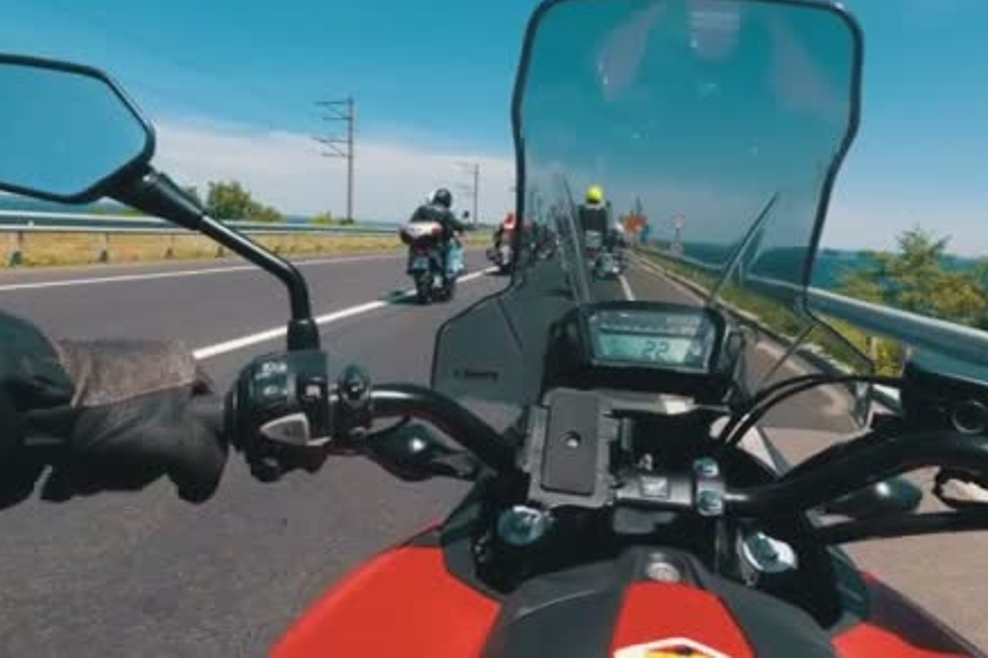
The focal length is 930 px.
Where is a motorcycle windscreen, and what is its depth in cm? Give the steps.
Location: (668, 172)
Endpoints: (451, 394), (830, 5)
Size in the image = √((830 − 451)² + (394 − 5)²) = 543 px
True size ≈ 47.0 cm
Distance from the camera = focal length × true size ÷ size in the image = 930 × 47.0 ÷ 543 = 80.5 cm
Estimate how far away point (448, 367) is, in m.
0.83
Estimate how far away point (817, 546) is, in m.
0.63
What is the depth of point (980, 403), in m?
0.60
